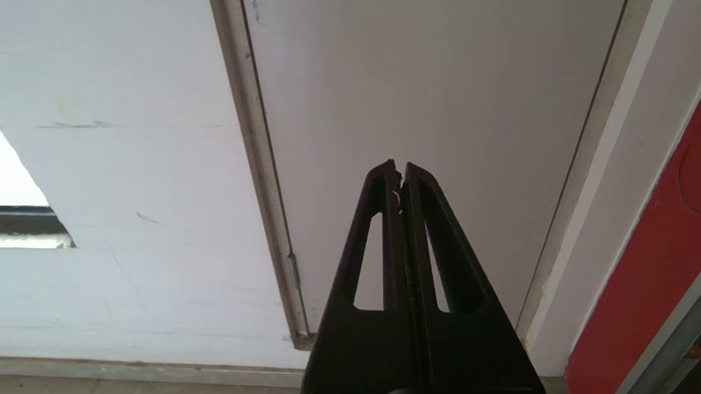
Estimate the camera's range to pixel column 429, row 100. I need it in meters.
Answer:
approx. 0.67 m
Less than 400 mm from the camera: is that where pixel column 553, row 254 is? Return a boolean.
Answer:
false
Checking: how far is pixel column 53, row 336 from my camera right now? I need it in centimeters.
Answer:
approx. 112 cm
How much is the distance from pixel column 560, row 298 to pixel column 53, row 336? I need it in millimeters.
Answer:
approx. 1199 mm
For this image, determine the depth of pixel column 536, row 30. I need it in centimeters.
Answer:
approx. 59 cm
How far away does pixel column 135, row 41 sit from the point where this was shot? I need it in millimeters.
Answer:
approx. 606 mm
